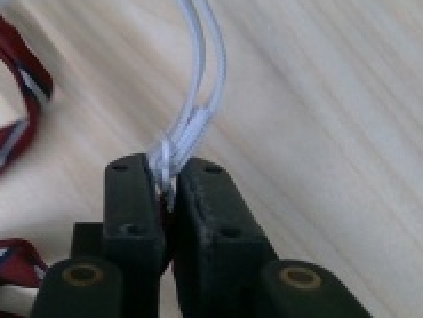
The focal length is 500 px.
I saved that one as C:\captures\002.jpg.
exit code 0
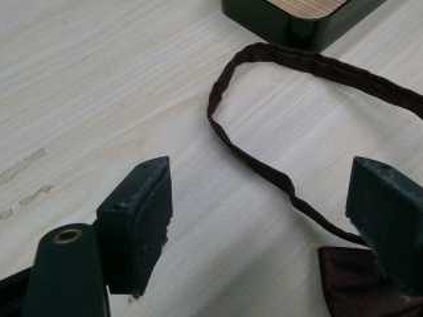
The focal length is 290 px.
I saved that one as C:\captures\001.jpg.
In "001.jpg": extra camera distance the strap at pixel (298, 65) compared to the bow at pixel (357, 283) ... 7 cm
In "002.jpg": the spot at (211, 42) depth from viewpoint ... 16 cm
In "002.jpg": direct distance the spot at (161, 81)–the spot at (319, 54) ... 5 cm
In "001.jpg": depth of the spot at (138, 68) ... 21 cm
